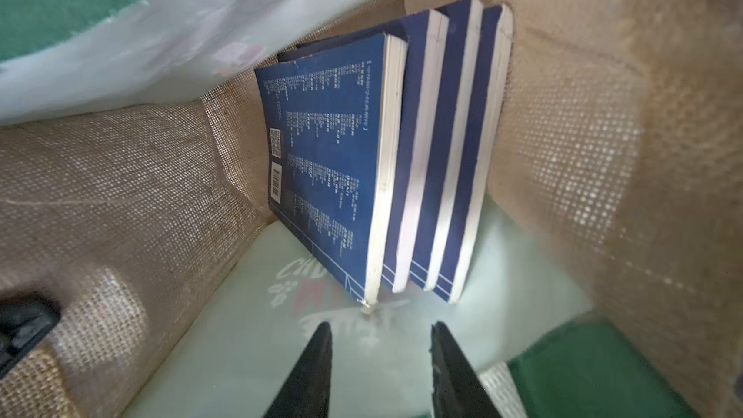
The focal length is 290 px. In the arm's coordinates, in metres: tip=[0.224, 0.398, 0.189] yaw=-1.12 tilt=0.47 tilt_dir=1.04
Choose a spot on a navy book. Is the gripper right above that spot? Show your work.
Navy book: at (330, 95)
Going straight down, the gripper lands at: (415, 263)
Error right in the picture: about -0.053 m
Error up in the picture: about 0.085 m
Picture right, in the arm's axes = (cos(yaw), sin(yaw)) = (cos(-1.12), sin(-1.12)) = (0.436, -0.900)
Picture up, in the arm's axes = (-sin(yaw), cos(yaw)) = (0.900, 0.436)
Move = error right * picture right + error up * picture up = -0.053 * (0.436, -0.900) + 0.085 * (0.900, 0.436) = (0.053, 0.085) m
Target = tip + move = (0.224, 0.398) + (0.053, 0.085) = (0.277, 0.483) m
Distance to move = sqrt(0.053^2 + 0.085^2) = 0.100 m
Lined up (within 0.02 m)? 0.100 >= 0.02, so no
